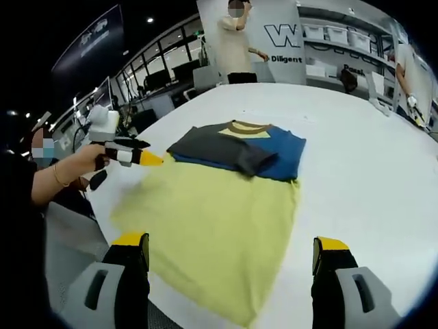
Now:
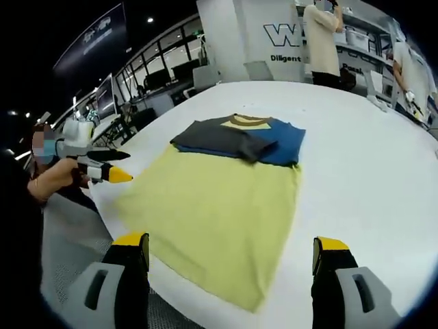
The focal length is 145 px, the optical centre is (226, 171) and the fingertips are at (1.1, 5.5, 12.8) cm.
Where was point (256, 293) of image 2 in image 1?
[249, 311]
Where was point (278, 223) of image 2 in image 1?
[274, 242]
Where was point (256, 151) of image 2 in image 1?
[254, 164]
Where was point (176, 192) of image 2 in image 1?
[171, 206]
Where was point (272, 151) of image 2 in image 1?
[271, 164]
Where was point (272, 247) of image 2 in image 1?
[267, 264]
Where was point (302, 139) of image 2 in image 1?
[302, 150]
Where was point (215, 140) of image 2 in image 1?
[212, 150]
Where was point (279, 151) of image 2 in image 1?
[278, 164]
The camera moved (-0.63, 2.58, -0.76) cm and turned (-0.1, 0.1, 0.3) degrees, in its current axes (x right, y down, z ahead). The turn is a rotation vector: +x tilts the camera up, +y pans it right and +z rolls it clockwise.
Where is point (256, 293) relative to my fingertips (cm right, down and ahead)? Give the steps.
Same point in image 1: (249, 311)
Lens distortion: too large to triangulate
Estimated depth ≈ 12.0 cm
Right of the camera ≈ 3.5 cm
Down from the camera ≈ 14.1 cm
Offset = (right, down, depth) - fingertips = (3.5, 14.1, 12.0) - (1.1, 5.5, 12.8) = (2.4, 8.6, -0.8) cm
Between the fingers? no
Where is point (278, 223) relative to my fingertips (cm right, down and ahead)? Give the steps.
Same point in image 1: (274, 242)
Lens distortion: too large to triangulate
Estimated depth ≈ 18.2 cm
Right of the camera ≈ 7.1 cm
Down from the camera ≈ 7.1 cm
Offset = (right, down, depth) - fingertips = (7.1, 7.1, 18.2) - (1.1, 5.5, 12.8) = (6.0, 1.6, 5.4) cm
Between the fingers? no
